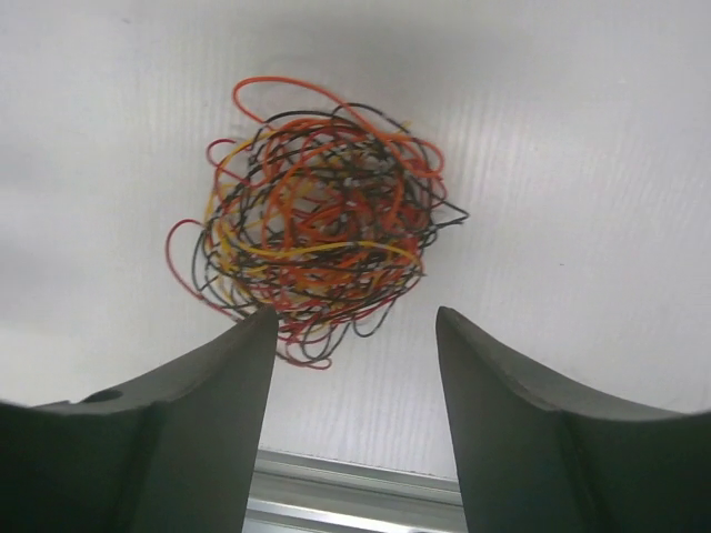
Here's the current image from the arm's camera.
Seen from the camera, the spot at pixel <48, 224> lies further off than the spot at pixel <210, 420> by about 15 centimetres.
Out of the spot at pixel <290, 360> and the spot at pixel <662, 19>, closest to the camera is the spot at pixel <662, 19>.
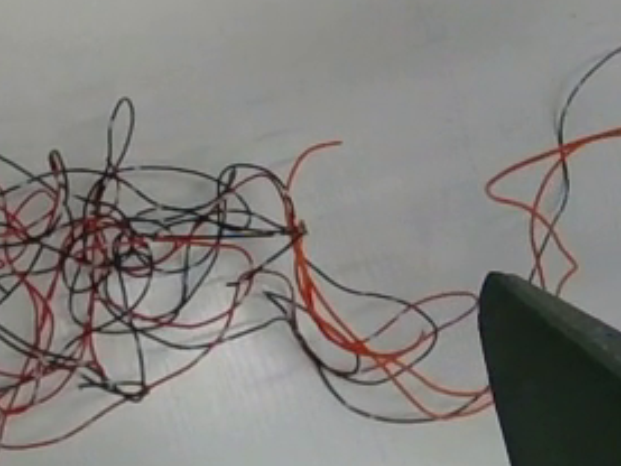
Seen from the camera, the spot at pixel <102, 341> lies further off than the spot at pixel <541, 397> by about 26 centimetres.
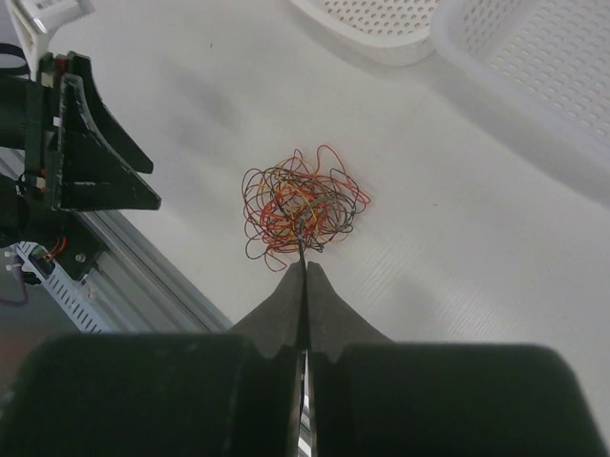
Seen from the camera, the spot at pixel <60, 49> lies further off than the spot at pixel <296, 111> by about 13 centimetres.
